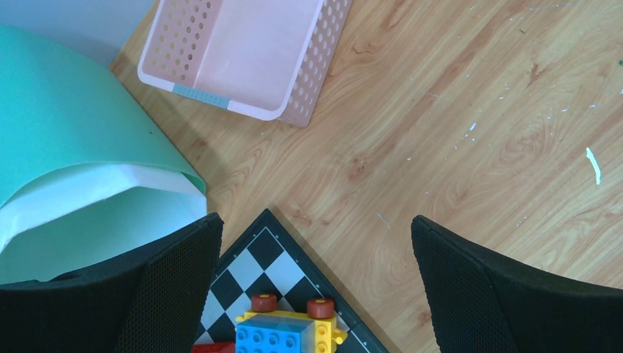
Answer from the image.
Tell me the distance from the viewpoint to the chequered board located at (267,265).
Approx. 35.9 centimeters.
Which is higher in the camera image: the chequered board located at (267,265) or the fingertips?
The fingertips.
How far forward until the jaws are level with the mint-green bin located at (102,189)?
Approx. 8.0 centimeters.
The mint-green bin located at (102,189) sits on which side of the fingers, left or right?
Left.
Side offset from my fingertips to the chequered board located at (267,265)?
Left by 5.7 centimeters.
